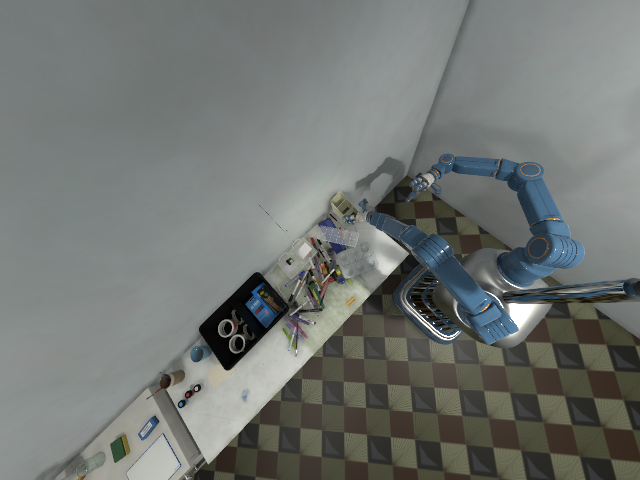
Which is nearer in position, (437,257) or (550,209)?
(437,257)

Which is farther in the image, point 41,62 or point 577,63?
point 577,63

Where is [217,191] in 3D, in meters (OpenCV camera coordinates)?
(-0.312, -0.148, 0.697)

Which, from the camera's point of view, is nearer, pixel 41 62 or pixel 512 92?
pixel 41 62

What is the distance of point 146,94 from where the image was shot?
423 mm

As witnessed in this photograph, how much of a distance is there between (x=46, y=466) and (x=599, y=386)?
3.256 metres

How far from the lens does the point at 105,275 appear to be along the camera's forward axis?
0.619m

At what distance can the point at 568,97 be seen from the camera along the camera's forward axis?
37.78 inches

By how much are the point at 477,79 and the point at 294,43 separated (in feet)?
3.633

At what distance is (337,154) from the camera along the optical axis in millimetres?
1050

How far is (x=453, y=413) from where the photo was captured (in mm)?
1658

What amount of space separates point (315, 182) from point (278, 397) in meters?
1.776

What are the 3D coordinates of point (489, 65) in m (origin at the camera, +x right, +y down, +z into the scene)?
(0.801, -0.824, 1.082)

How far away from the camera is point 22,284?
0.490 metres

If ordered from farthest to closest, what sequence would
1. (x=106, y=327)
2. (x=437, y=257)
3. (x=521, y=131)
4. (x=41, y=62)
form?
(x=521, y=131) → (x=106, y=327) → (x=437, y=257) → (x=41, y=62)

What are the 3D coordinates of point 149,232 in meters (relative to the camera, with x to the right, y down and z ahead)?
(-0.466, -0.020, 0.626)

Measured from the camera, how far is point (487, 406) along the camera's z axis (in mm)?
1638

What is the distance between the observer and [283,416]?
182.7 centimetres

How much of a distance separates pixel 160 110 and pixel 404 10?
81.4 cm

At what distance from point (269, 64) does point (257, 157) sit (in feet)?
0.810

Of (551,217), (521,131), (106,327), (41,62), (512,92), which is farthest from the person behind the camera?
(521,131)

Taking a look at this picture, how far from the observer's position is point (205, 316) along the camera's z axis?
121.2 cm

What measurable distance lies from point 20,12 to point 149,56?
0.138 metres
